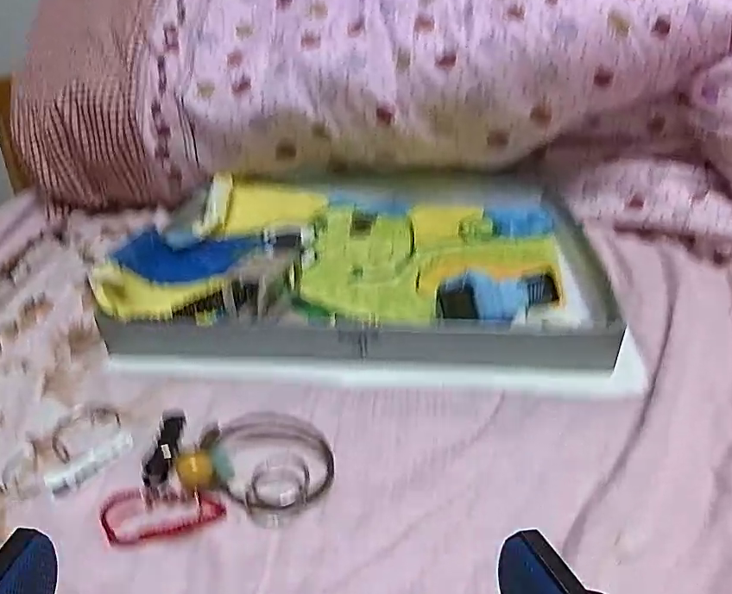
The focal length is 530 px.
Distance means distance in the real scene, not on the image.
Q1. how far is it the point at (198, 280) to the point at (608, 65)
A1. 0.391 metres

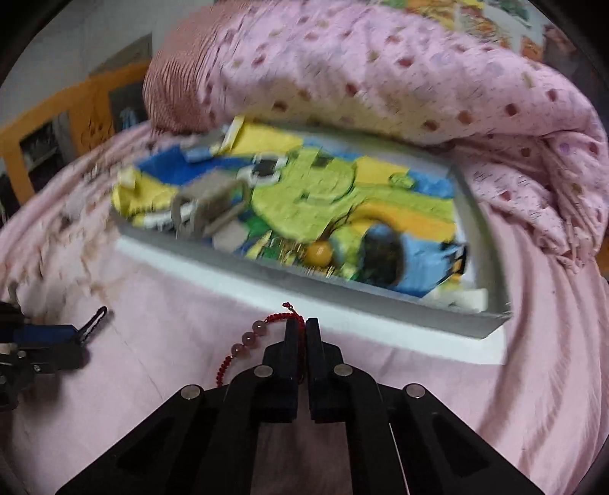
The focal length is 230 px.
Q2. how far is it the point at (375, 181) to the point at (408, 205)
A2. 0.050 metres

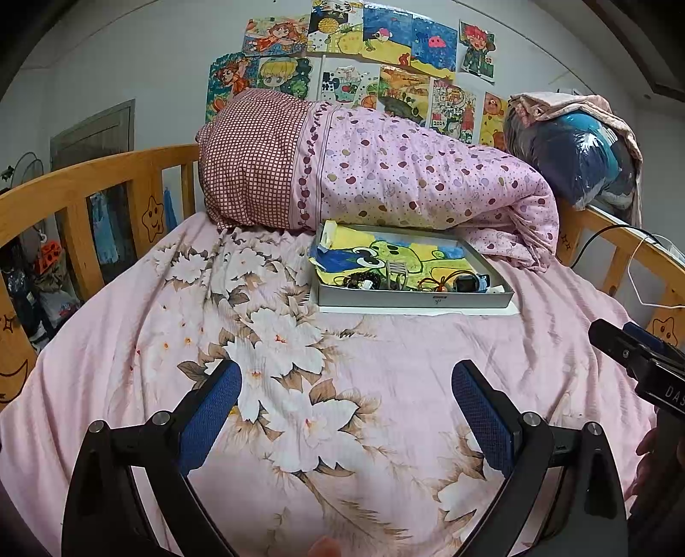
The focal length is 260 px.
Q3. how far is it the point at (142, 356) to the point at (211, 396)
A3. 0.227 metres

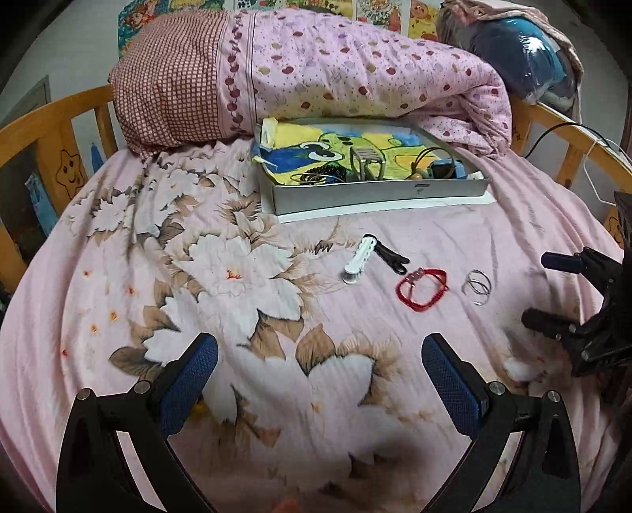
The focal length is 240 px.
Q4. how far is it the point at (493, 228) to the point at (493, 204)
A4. 0.082 metres

